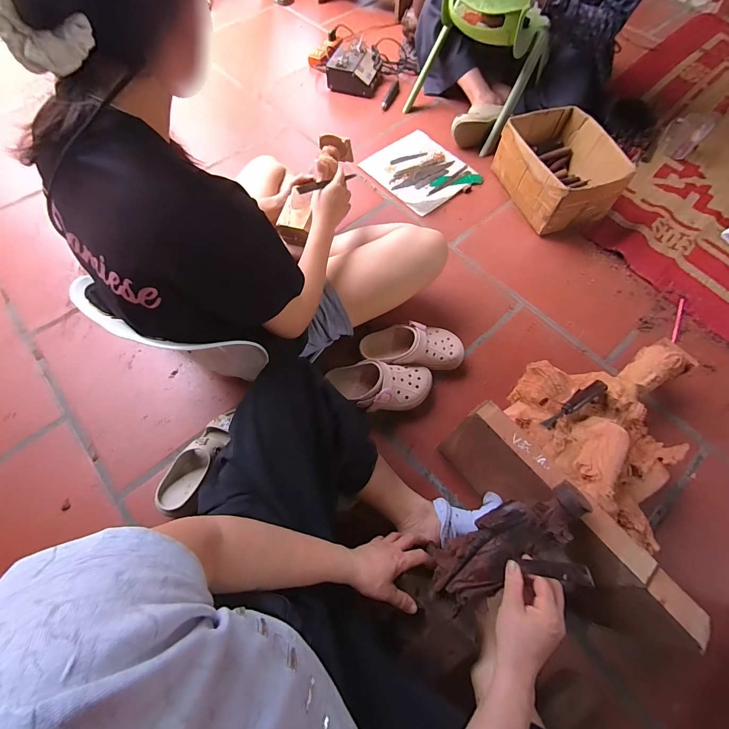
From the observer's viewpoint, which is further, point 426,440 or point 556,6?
point 556,6

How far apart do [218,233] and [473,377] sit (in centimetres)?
64.7

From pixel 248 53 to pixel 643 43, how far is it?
1.726 meters

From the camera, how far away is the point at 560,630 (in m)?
0.415

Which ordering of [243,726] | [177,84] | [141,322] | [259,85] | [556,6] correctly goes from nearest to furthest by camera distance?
[243,726] < [177,84] < [141,322] < [556,6] < [259,85]

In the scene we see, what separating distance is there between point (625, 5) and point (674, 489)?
130.6 centimetres

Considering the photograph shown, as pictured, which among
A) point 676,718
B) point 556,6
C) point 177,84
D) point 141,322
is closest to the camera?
point 177,84

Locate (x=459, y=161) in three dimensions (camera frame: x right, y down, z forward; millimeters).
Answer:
(327, -696, 1197)

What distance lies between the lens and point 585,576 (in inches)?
15.29

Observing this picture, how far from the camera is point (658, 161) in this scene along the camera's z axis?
3.957 ft

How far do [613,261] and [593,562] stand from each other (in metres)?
0.850

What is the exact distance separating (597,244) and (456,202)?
17.13 inches

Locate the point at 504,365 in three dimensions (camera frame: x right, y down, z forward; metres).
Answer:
(0.351, 0.003, 0.872)

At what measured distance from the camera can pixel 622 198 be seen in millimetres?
1088

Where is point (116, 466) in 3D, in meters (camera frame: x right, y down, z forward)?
(-0.536, 0.220, 0.755)

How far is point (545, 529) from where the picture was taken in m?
0.483

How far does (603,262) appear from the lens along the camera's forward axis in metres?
1.014

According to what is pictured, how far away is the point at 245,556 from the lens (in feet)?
1.289

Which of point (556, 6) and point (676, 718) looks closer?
point (676, 718)

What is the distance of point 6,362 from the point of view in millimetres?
869

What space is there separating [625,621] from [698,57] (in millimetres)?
2195

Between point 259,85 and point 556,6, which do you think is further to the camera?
point 259,85

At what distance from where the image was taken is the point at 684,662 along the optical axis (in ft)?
2.063
